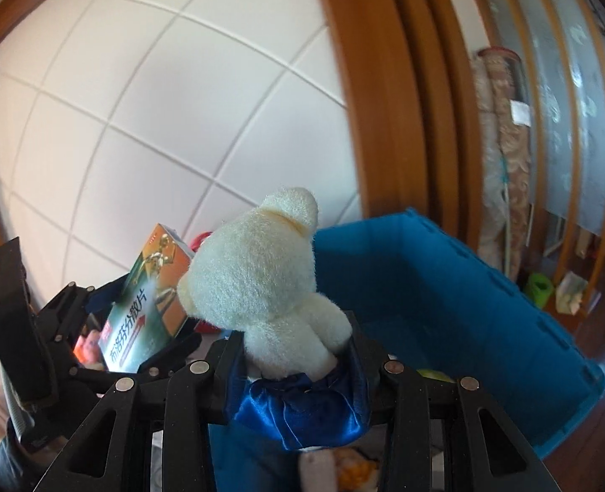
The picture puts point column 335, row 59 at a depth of 26.2 inches.
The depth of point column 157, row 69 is 22.1 inches.
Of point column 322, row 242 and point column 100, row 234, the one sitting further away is point column 100, row 234.
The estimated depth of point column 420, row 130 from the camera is 25.8 inches.
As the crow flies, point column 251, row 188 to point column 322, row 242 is 12.5 inches.
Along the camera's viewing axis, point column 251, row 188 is 30.6 inches out.
